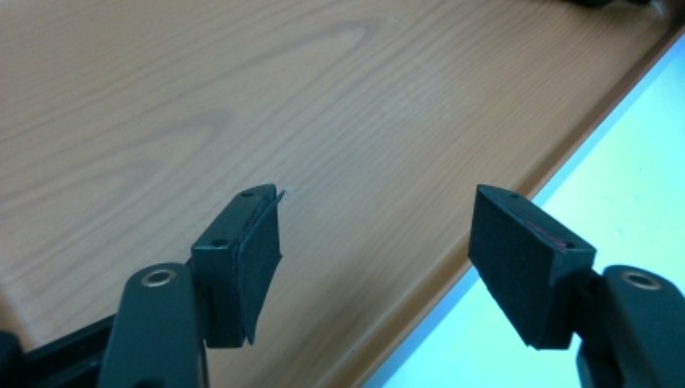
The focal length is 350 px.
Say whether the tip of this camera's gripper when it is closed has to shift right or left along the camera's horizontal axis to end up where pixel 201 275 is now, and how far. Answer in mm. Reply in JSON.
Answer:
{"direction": "left", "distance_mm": 38}

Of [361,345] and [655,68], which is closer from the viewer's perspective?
[361,345]

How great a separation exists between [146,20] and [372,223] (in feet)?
0.524

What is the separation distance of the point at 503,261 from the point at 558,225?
15 mm

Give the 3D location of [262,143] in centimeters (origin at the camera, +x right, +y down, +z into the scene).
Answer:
(-3.7, -2.4, 16.2)

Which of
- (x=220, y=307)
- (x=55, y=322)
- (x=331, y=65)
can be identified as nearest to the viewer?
(x=220, y=307)

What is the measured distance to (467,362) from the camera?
0.442 ft

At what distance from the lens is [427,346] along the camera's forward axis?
0.445 ft

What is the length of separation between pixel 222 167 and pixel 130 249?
0.049 metres

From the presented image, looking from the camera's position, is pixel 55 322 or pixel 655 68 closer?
pixel 55 322

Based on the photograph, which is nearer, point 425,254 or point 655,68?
point 425,254

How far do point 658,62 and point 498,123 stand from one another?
0.107m

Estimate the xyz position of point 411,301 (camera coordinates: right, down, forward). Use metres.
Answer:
(0.027, 0.043, 0.140)

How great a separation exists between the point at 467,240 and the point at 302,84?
108mm

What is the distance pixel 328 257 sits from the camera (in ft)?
0.474

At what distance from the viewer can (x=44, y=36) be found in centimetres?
17.4

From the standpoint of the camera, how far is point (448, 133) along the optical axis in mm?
172

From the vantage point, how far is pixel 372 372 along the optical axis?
12.7 cm

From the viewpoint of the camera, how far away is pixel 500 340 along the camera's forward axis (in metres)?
0.139

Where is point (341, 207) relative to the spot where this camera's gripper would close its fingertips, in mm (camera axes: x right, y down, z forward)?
(-10, -2, 40)

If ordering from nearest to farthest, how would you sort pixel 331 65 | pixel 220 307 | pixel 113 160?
1. pixel 220 307
2. pixel 113 160
3. pixel 331 65

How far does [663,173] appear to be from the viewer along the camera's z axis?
175 mm

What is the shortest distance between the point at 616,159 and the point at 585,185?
0.085 feet

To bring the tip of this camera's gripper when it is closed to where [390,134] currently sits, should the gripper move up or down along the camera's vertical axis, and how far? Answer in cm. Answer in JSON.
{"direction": "up", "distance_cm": 3.6}

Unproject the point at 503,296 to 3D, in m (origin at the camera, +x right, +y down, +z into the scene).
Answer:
(0.040, 0.026, 0.087)

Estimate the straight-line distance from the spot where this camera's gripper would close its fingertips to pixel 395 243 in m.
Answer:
0.040

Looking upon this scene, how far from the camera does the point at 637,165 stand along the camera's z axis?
176mm
